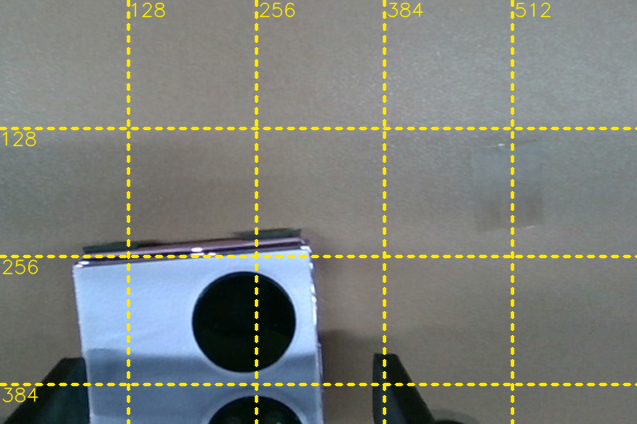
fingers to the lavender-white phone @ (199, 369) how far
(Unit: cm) The lavender-white phone @ (199, 369) is 1.6 cm away.
